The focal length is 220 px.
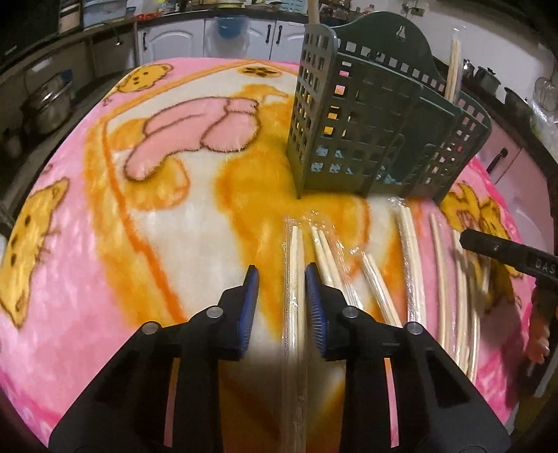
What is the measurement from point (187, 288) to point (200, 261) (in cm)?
1.8

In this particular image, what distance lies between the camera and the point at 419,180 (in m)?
0.169

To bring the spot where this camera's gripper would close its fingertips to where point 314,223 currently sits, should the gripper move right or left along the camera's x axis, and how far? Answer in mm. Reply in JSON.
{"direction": "right", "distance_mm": 25}

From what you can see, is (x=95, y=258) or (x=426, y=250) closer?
(x=95, y=258)

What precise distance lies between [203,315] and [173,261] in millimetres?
57

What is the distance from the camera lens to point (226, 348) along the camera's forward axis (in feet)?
0.206

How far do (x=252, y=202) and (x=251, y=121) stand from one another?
4.84 inches

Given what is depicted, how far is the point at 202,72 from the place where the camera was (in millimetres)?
333

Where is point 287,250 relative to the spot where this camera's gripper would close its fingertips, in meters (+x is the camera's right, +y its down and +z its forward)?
(0.006, -0.017, 0.005)

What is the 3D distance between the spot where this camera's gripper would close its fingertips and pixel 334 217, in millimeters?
62

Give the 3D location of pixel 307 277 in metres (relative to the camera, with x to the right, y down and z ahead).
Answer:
(0.016, 0.031, 0.118)

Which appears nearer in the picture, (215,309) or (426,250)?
(215,309)

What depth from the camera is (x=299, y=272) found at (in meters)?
0.123

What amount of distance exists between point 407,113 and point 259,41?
4.267 feet

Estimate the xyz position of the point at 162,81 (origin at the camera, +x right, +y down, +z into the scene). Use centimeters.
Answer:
(-21.9, -26.5, 29.6)

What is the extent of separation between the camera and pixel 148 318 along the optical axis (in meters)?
0.096

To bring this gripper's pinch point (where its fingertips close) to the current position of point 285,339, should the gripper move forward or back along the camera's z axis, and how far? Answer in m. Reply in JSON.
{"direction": "back", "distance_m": 0.027}

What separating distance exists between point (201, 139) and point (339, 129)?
13.6cm

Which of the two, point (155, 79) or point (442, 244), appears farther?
point (155, 79)

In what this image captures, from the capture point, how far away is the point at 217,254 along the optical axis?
0.414ft

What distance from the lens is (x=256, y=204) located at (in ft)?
0.503

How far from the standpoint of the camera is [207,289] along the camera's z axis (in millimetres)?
113

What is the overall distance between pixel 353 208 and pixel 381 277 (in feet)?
0.197

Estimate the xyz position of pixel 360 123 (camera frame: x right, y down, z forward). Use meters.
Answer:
(0.052, -0.063, 0.120)

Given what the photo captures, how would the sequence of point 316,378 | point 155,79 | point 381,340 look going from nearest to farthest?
point 381,340 → point 316,378 → point 155,79

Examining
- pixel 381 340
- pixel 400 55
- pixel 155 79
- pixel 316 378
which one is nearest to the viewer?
pixel 381 340

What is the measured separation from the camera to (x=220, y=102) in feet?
0.805
